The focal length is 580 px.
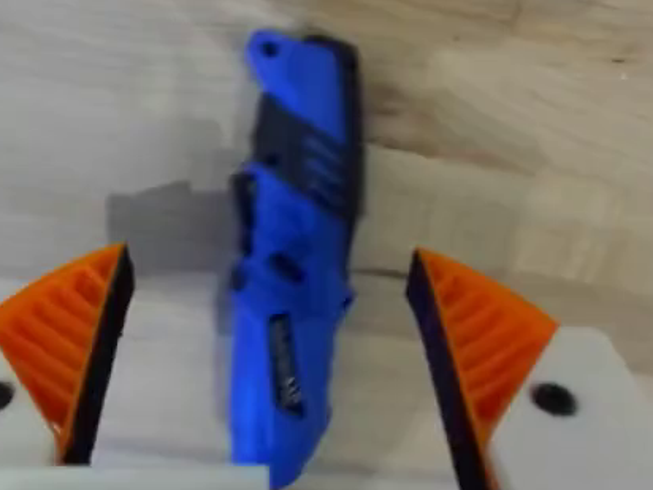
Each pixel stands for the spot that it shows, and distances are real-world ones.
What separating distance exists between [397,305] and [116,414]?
0.510ft

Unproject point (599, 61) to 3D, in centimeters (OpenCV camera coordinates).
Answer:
(12.4, -8.5, 28.1)

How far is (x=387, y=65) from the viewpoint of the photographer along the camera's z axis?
0.868 feet

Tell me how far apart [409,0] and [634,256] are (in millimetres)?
175

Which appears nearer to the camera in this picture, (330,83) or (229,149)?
(330,83)

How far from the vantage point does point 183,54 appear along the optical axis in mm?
247

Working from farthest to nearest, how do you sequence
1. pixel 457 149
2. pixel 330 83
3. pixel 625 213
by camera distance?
pixel 625 213, pixel 457 149, pixel 330 83

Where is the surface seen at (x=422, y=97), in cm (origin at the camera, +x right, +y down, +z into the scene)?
(4.3, -6.7, 27.1)

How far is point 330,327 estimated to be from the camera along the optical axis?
255mm

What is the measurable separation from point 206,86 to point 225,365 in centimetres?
13.8

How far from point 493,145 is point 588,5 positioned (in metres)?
0.072

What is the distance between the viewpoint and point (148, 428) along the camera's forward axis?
0.296 metres

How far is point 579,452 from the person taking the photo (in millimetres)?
111

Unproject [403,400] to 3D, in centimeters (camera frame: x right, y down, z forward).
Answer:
(4.1, 8.4, 31.8)

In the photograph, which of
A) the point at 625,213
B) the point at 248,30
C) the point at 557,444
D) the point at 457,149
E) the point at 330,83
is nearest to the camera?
the point at 557,444

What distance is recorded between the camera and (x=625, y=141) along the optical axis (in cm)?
29.6

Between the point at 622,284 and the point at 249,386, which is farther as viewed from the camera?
the point at 622,284

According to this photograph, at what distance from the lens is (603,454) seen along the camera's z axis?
111 mm

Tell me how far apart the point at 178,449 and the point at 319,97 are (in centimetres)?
19.8

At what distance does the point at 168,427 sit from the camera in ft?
0.977

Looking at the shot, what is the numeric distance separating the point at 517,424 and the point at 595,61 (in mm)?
221

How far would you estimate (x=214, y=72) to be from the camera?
0.824 ft
